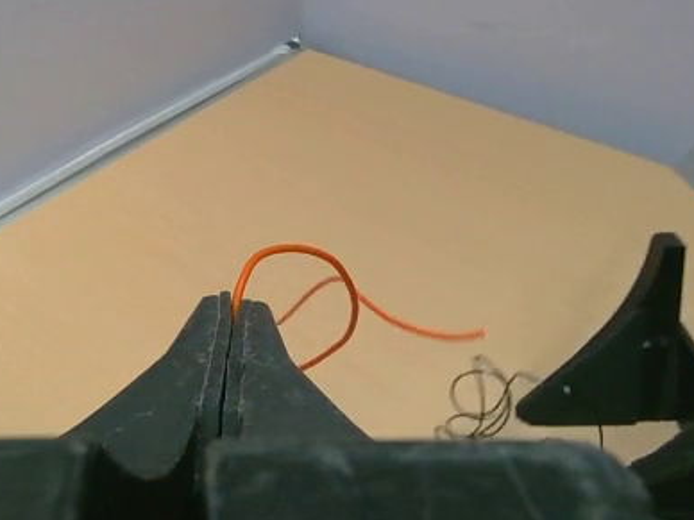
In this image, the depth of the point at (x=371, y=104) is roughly 80.0 centimetres.
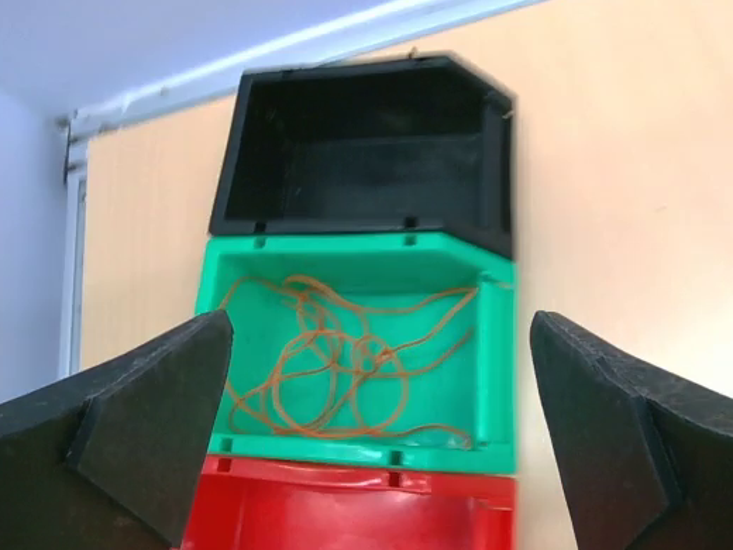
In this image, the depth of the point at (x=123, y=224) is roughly 45.6 centimetres.
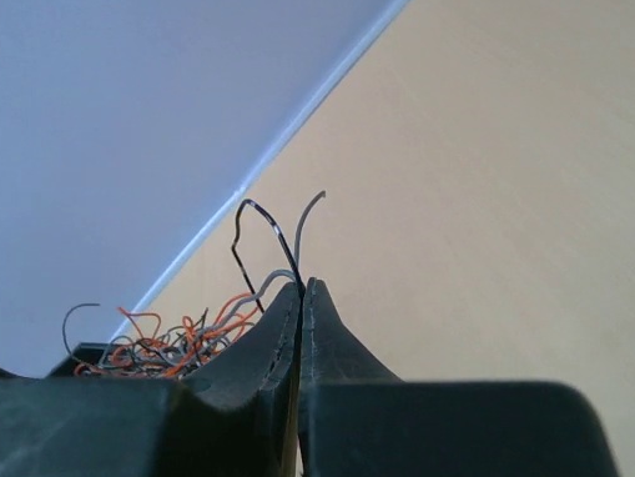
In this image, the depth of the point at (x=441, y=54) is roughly 46.1 centimetres.
